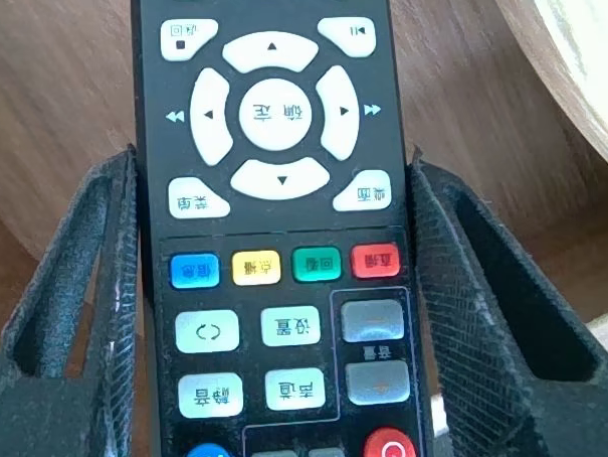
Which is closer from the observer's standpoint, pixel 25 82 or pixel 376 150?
pixel 376 150

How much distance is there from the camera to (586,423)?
7.8 cm

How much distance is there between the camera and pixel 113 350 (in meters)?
0.082

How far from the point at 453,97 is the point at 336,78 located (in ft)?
0.490

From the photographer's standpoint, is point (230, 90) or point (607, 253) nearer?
point (230, 90)

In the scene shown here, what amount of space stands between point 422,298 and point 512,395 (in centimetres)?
3.5

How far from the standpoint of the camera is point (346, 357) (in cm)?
11.3

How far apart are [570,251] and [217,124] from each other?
0.615 feet

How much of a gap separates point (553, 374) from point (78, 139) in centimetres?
19.4

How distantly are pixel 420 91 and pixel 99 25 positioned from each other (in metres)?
0.122

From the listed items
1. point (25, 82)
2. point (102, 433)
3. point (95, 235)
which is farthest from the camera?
point (25, 82)

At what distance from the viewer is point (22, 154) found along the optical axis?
0.235 m

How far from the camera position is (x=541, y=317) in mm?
94

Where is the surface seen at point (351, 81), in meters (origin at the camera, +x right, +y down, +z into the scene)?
(0.008, -0.026, 0.117)

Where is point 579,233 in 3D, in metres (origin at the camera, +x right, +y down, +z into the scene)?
(0.104, 0.001, 0.267)

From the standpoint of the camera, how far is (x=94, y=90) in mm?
231

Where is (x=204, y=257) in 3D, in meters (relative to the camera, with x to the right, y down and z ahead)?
(-0.017, 0.005, 0.110)

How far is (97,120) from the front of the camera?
0.771 feet

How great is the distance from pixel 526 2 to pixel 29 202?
0.187 meters

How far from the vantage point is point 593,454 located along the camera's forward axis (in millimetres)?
75

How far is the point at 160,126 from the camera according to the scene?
110 mm

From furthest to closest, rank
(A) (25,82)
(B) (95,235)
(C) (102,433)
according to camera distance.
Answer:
(A) (25,82)
(B) (95,235)
(C) (102,433)

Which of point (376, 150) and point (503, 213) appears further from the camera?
point (503, 213)
